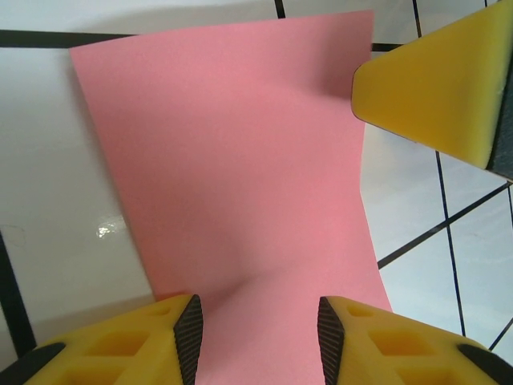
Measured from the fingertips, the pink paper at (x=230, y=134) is 56 mm away.
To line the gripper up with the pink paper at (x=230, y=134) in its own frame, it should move 10 mm left and 44 mm up.
